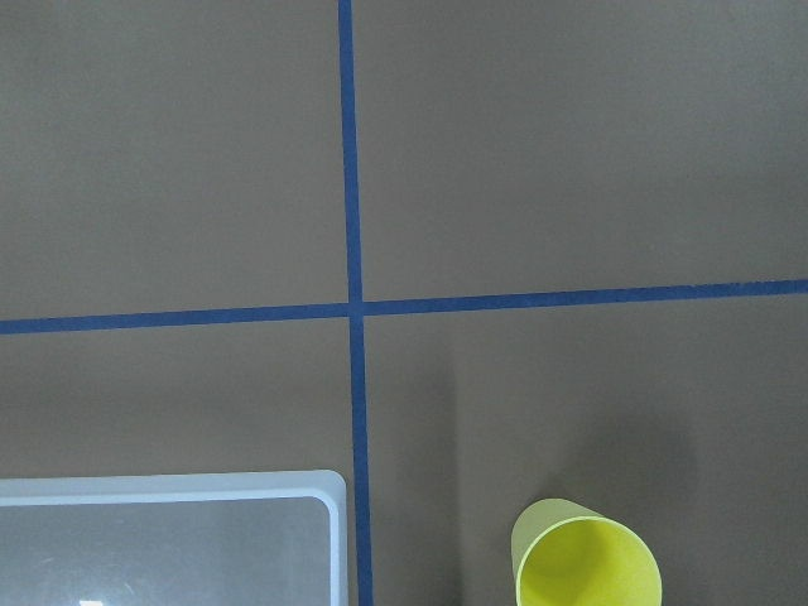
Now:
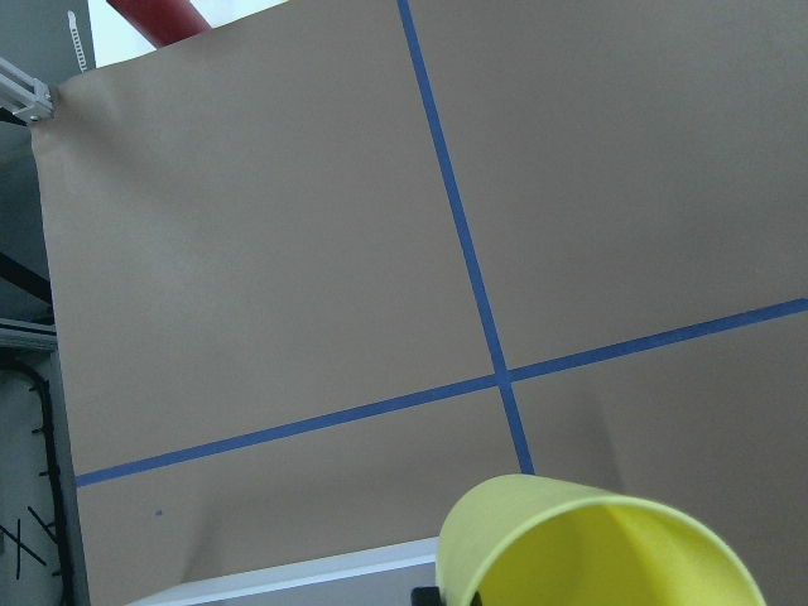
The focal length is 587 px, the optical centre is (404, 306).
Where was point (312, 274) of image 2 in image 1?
[157, 143]
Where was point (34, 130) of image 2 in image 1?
out of view
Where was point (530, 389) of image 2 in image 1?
[384, 326]
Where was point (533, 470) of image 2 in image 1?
[365, 412]
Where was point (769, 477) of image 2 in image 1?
[611, 466]
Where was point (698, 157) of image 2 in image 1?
[621, 109]
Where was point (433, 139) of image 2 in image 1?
[336, 16]
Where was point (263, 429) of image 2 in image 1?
[59, 316]
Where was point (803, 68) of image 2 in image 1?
[749, 40]
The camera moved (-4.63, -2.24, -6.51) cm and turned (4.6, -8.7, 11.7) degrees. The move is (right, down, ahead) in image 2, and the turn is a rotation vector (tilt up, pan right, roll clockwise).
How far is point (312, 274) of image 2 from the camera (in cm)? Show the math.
In image 1: (157, 143)
Lens distortion: small
With the camera's turn undone = (157, 143) rotated by (-4.6, 8.7, -11.7) degrees = (238, 240)
Shift in x = 238 - 312 = -74 px
Pixels from centre = 238 - 404 = -166 px
Depth = (focal length * move right - pixels from centre * move ahead) / shift = (587 * (-4.63) - (-166) * (-6.51)) / (-74) = (-2717.81 - 1080.66) / (-74) = -3798.47 / (-74) = 51.3 cm
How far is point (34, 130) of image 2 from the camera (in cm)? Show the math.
In image 1: out of view, so can't triangulate
Depth: about 60.2 cm
